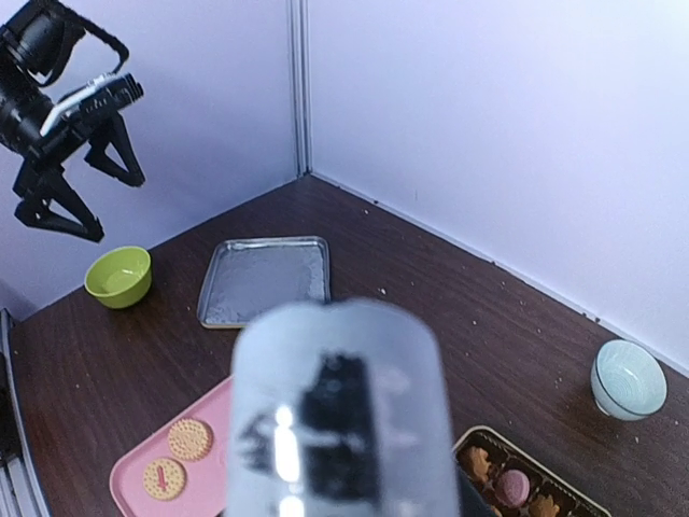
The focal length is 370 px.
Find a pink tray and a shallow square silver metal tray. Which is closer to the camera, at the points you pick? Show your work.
Pink tray: pixel (201, 500), depth ≈ 28.2 cm
Shallow square silver metal tray: pixel (254, 275), depth ≈ 54.3 cm
Comparison: 28.2 < 54.3
Closer to the camera: pink tray
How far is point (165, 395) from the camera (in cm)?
37.4
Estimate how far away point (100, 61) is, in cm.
42.5
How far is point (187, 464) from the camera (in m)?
0.309
